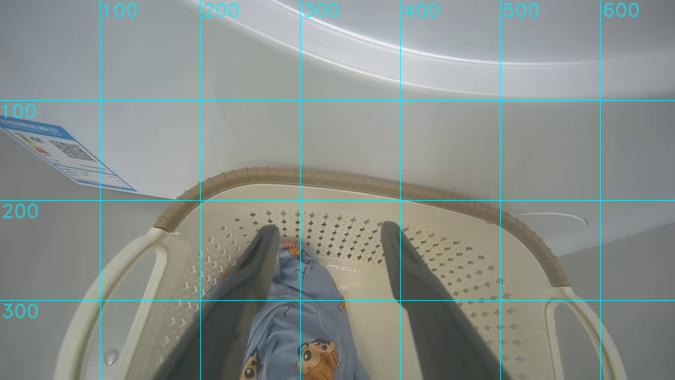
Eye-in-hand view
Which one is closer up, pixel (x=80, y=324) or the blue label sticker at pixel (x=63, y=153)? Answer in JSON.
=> {"value": "pixel (x=80, y=324)"}
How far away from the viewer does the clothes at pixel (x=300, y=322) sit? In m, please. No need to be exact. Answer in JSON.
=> {"value_m": 0.21}
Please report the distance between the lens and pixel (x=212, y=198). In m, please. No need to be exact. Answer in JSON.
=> {"value_m": 0.17}
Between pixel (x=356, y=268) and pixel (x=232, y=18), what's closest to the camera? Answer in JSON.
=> {"value": "pixel (x=232, y=18)"}
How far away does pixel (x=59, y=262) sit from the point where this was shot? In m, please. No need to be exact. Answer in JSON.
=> {"value_m": 0.27}
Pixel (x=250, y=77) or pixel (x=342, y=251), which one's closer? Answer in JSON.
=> {"value": "pixel (x=250, y=77)"}
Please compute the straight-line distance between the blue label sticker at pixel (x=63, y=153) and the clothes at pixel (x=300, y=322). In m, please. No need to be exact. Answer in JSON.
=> {"value_m": 0.24}
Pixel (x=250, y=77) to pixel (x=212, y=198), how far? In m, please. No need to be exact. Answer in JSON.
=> {"value_m": 0.09}
